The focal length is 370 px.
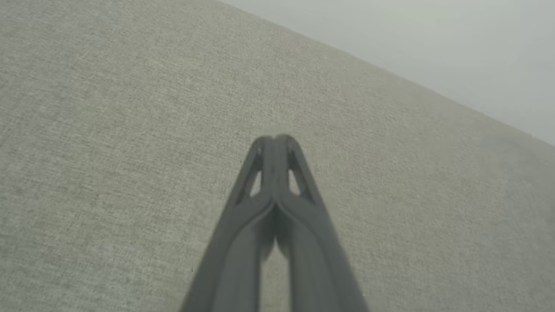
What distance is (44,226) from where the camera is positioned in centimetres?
17.9

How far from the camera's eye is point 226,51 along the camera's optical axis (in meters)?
0.343

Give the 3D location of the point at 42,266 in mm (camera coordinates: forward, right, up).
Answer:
(169, -103, -49)

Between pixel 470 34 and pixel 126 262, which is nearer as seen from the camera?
pixel 126 262

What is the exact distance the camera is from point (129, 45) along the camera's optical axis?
0.290m

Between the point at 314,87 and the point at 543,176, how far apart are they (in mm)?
302

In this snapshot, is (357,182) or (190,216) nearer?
(190,216)

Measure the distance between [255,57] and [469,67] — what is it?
0.491 m

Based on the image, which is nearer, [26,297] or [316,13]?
[26,297]

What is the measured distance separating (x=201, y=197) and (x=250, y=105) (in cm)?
10.2

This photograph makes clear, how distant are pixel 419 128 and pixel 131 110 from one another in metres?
0.280

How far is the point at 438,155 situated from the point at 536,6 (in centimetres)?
43.2

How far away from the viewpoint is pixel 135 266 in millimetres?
184

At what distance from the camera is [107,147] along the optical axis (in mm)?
219

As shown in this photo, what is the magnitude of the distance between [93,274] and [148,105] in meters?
0.118

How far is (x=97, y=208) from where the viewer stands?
194 mm

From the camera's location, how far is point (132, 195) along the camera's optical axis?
0.206 metres

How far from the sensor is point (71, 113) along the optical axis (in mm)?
224

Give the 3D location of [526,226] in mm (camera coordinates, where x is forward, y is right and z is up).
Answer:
(336, 227, -65)

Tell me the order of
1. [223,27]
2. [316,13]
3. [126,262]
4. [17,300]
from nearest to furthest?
1. [17,300]
2. [126,262]
3. [223,27]
4. [316,13]

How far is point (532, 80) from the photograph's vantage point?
2.218 feet

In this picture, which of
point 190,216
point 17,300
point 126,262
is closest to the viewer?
point 17,300

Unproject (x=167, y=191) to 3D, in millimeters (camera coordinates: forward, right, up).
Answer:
(216, -62, -19)
